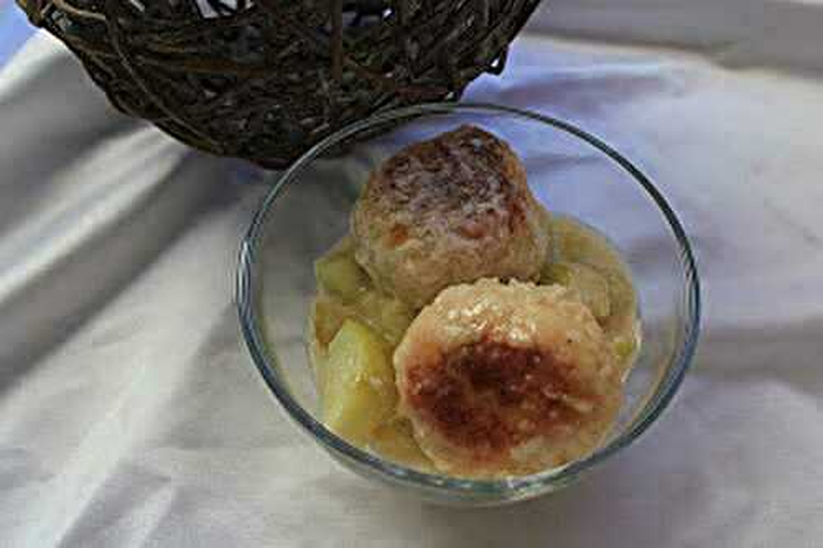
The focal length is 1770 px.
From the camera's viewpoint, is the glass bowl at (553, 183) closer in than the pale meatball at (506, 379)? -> no
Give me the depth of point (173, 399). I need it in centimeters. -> 56.6 centimeters
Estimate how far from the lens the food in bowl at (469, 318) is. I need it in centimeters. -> 51.0 centimeters
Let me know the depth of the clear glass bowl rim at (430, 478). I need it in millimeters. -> 492 millimeters
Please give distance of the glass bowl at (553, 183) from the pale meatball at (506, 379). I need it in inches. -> 4.3 inches
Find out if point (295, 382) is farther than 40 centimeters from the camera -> yes
